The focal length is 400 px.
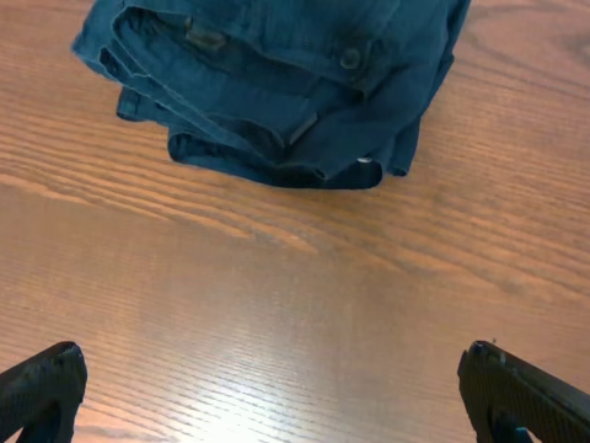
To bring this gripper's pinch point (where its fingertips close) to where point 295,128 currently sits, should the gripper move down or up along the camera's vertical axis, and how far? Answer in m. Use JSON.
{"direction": "up", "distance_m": 0.105}

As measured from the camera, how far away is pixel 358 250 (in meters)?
0.362

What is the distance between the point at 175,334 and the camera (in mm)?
348

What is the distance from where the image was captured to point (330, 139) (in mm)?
298

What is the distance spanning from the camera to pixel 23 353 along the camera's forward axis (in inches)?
13.51

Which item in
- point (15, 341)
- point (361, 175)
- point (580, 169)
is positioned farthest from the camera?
point (580, 169)

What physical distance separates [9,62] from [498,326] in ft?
1.752

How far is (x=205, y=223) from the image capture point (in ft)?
1.195

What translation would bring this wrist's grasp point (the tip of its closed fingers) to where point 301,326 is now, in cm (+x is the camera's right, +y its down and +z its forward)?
(1.1, 5.8, 25.5)

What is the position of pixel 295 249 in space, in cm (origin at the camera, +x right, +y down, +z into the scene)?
(0.0, 2.5, 36.1)

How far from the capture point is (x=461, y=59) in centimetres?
39.3

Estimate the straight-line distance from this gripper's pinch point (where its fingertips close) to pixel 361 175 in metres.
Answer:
0.242

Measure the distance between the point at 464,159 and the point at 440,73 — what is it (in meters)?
0.081

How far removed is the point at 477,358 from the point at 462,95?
352 mm

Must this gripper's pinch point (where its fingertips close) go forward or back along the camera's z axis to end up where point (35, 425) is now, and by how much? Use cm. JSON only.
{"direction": "back", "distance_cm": 1.7}

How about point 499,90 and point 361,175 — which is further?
point 499,90

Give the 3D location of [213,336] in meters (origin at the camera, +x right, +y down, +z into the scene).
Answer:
(-0.072, 0.101, 0.348)

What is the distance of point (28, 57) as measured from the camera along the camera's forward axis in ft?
1.284

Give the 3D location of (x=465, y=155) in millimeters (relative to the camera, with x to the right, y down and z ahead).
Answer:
(157, -61, 377)

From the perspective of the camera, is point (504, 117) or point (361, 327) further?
point (504, 117)

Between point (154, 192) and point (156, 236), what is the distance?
1.66 inches

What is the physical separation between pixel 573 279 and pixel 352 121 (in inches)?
9.60

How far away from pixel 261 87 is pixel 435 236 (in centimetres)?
20.0

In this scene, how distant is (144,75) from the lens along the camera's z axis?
1.061 ft

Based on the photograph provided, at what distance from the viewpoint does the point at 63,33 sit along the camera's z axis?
39.6 cm

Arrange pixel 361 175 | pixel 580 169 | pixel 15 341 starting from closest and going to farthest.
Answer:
1. pixel 361 175
2. pixel 15 341
3. pixel 580 169

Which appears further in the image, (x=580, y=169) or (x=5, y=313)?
(x=580, y=169)
